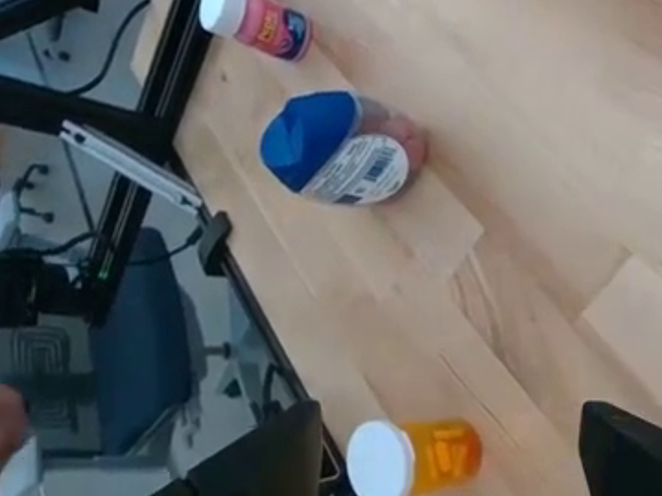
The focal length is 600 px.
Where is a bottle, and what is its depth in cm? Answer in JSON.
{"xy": [342, 150], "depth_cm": 33.9}
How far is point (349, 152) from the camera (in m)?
0.342
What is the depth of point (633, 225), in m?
0.286
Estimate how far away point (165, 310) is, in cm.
147.1
